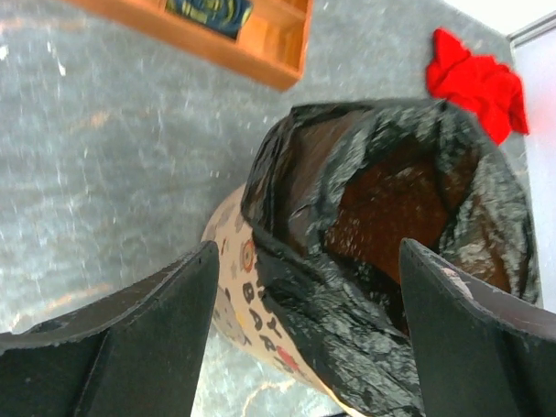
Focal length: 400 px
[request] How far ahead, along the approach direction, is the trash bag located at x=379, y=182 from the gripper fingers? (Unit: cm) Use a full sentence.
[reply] The forward distance from the fingertips along the gripper's pointing direction to the trash bag located at x=379, y=182 is 18.3cm.
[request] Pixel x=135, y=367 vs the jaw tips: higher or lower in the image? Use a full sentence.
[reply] Pixel x=135, y=367 is lower in the image.
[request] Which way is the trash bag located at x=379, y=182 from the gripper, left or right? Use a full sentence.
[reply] From the hand's current position, the trash bag located at x=379, y=182 is to the right.
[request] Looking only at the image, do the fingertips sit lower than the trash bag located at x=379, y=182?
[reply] Yes.
